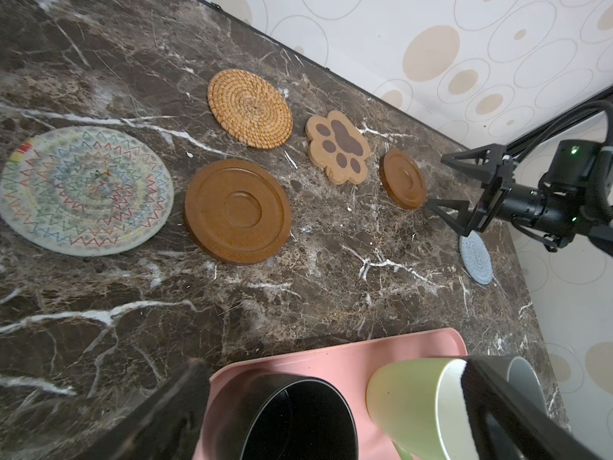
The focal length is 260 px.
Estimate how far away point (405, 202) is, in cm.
43.8
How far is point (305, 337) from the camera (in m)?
0.277
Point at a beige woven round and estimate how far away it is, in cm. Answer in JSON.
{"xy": [251, 110], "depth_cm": 32.4}
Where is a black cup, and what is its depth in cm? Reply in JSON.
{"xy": [279, 416], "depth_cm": 23.4}
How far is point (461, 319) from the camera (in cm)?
44.4
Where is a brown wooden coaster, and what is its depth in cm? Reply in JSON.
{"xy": [238, 208], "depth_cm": 27.4}
